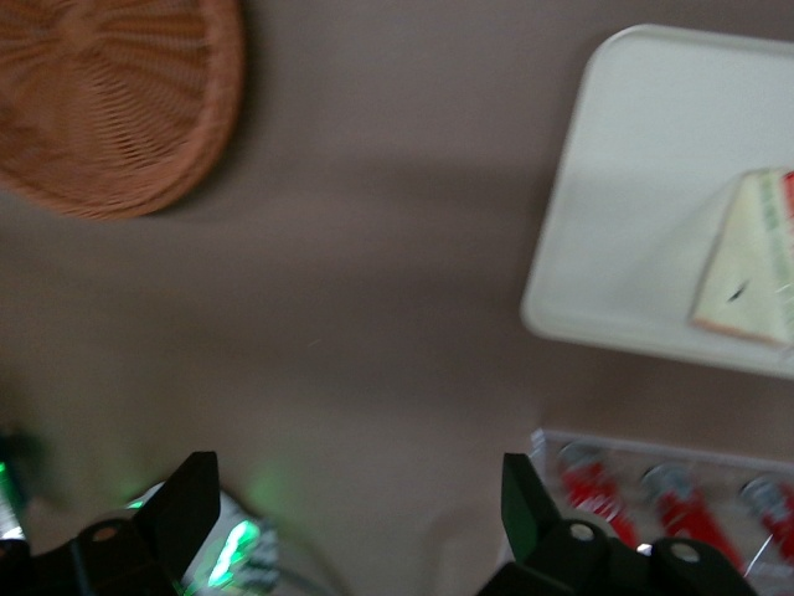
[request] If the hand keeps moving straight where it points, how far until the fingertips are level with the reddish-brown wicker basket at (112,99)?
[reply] 28.4 centimetres
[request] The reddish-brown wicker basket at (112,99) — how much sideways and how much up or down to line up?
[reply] Left: 23.4 centimetres / up: 18.4 centimetres
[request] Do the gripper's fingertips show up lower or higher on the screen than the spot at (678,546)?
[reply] Higher
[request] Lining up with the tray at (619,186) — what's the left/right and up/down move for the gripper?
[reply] Right: 19.8 centimetres / up: 11.0 centimetres
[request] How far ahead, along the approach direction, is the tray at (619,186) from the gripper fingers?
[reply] 26.1 centimetres
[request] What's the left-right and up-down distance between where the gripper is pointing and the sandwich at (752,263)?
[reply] Right: 32.1 centimetres / up: 4.5 centimetres
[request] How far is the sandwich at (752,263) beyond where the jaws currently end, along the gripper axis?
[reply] 26.3 centimetres
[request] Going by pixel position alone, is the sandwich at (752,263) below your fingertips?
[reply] No
